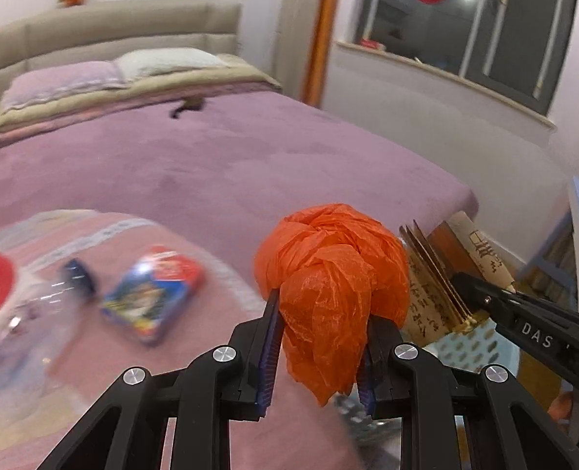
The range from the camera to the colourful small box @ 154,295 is 22.7 centimetres.
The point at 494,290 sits 14.4 centimetres from the camera.
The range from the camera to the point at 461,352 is 36.2 centimetres.
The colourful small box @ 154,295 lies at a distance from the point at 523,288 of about 190.9 centimetres.
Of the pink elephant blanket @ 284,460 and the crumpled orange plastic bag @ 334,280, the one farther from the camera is the pink elephant blanket.
